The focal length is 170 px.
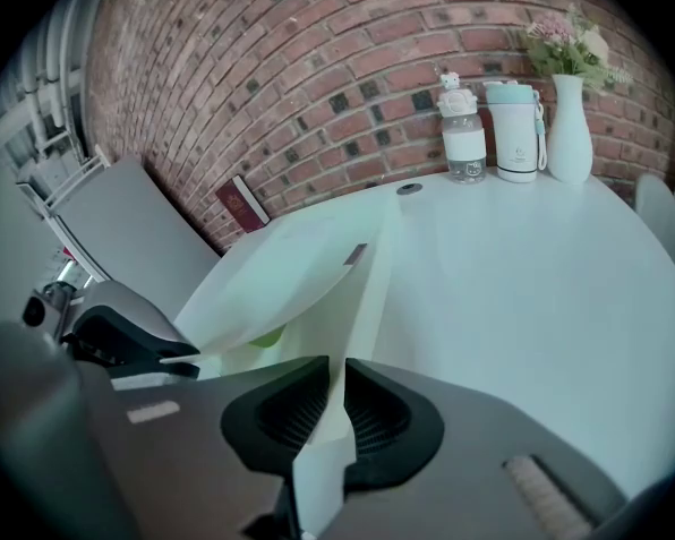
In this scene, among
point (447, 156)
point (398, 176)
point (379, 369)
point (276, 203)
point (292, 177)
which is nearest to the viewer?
point (379, 369)

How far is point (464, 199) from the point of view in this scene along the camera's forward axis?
9.48 inches

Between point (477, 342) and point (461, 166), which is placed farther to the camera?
point (461, 166)

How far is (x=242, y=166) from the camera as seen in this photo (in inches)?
19.75

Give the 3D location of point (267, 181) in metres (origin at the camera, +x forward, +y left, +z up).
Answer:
(0.528, 0.239, 0.304)

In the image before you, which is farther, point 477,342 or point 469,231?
point 469,231

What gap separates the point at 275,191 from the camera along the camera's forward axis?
1.815 feet

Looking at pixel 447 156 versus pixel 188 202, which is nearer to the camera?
pixel 447 156

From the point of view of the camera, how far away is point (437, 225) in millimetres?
231

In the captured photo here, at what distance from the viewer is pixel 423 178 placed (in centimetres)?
35.0

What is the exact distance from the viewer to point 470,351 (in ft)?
0.377

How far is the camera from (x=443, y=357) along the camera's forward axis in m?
0.124

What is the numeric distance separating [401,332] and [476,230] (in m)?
0.174

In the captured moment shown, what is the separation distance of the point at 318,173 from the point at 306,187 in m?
0.067

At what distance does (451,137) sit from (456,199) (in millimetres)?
115

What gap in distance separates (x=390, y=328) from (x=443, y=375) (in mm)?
67

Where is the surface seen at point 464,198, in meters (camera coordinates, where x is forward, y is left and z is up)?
(0.243, -0.219, 0.124)

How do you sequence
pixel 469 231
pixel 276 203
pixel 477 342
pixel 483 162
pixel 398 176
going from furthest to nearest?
pixel 276 203 → pixel 398 176 → pixel 483 162 → pixel 469 231 → pixel 477 342

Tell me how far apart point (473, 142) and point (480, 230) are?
169mm

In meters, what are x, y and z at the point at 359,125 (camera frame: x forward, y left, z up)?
(0.333, -0.051, 0.343)

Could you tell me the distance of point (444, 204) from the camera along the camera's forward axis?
0.842 feet

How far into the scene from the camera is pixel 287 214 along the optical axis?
60.8 cm

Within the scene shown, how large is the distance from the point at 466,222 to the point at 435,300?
14.0 cm
